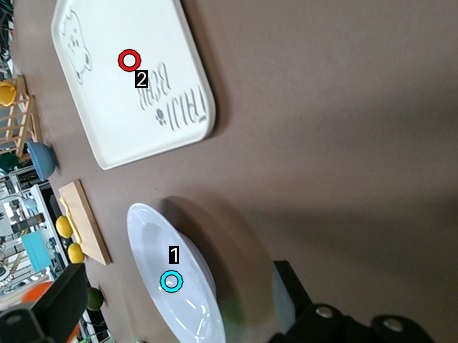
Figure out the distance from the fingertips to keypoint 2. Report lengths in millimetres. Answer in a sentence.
Keypoint 2 is located 274 mm from the end effector's fingertips.
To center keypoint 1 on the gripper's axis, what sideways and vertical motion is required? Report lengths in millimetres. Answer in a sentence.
Depth aside, aligning with keypoint 1 needs a move of 31 mm to the left and 168 mm down.
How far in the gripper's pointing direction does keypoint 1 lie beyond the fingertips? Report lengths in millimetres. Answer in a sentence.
In the gripper's forward direction, the gap from the tips to keypoint 1 measures 285 mm.
